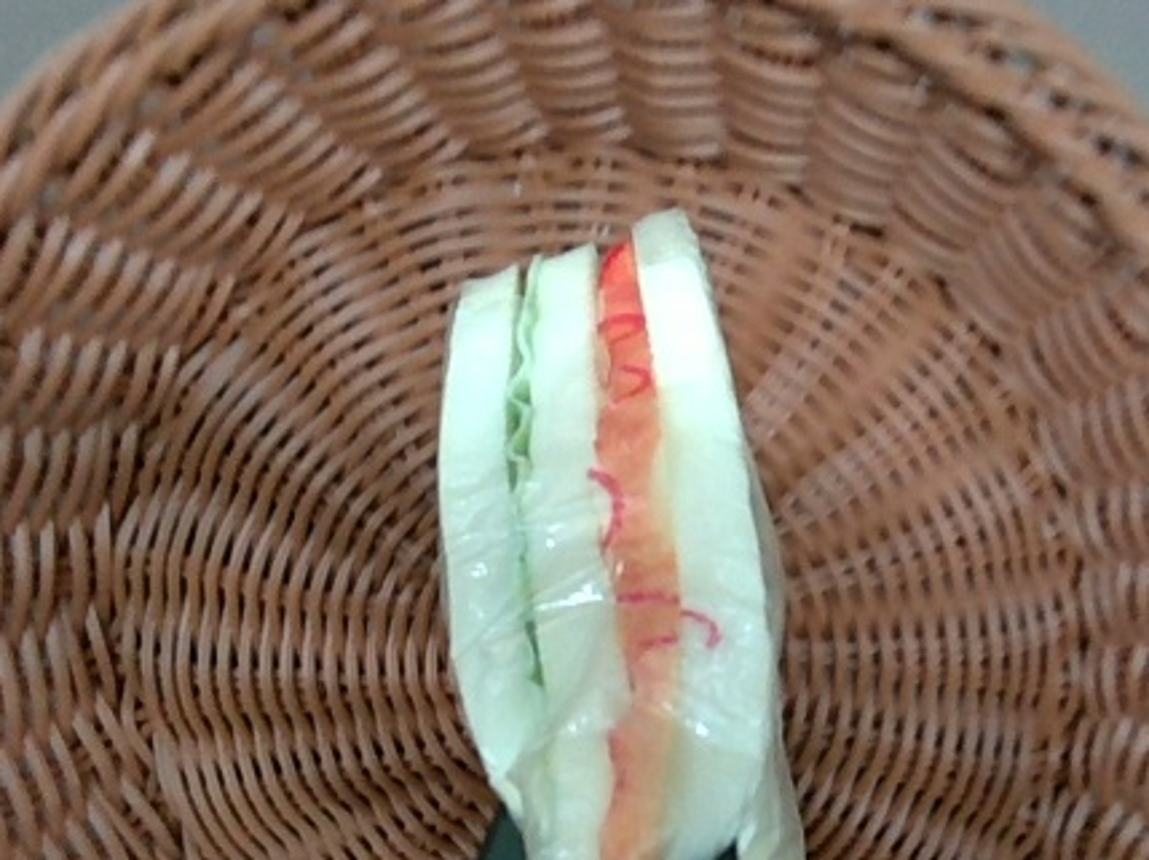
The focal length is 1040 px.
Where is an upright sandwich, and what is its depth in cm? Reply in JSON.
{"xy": [609, 628], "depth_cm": 14.4}
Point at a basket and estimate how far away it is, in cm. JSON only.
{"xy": [162, 523], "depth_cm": 23.2}
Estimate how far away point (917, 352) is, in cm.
22.4
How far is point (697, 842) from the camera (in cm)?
13.4
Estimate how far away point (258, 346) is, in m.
0.23
